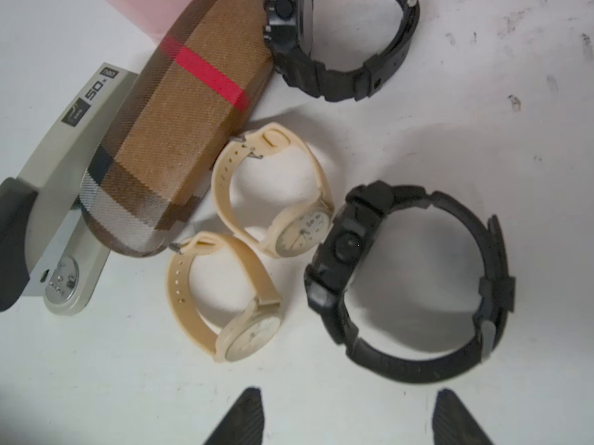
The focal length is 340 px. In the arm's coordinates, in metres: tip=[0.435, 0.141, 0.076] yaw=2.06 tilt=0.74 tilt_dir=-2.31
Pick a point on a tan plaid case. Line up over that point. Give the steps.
Tan plaid case: pixel (201, 81)
Where the gripper would land: (377, 374)
Error right in the image ≈ -0.088 m
Error up in the image ≈ 0.131 m
Image right, in the arm's axes = (cos(yaw), sin(yaw)) = (cos(2.06), sin(2.06)) = (-0.470, 0.883)
Image up, in the arm's axes = (-sin(yaw), cos(yaw)) = (-0.883, -0.470)
Move = error right × image right + error up × image up = -0.088 × (-0.470, 0.883) + 0.131 × (-0.883, -0.470) = (-0.074, -0.139) m
Target = tip + move = (0.435, 0.141) + (-0.074, -0.139) = (0.361, 0.002) m
Length of the move = √((-0.074)² + (-0.139)²) = 0.157 m
Lined up already (within 0.02 m)? 0.157 ≥ 0.02, so no
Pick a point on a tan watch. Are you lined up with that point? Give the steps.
Tan watch: pixel (252, 329)
Where the gripper would land: (377, 374)
Error right in the image ≈ -0.056 m
Error up in the image ≈ 0.015 m
Image right, in the arm's axes = (cos(yaw), sin(yaw)) = (cos(2.06), sin(2.06)) = (-0.470, 0.883)
Image up, in the arm's axes = (-sin(yaw), cos(yaw)) = (-0.883, -0.470)
Move = error right × image right + error up × image up = -0.056 × (-0.470, 0.883) + 0.015 × (-0.883, -0.470) = (0.013, -0.056) m
Target = tip + move = (0.435, 0.141) + (0.013, -0.056) = (0.448, 0.085) m
Length of the move = √(0.013² + (-0.056)²) = 0.057 m
Lined up (within 0.02 m)? 0.057 ≥ 0.02, so no
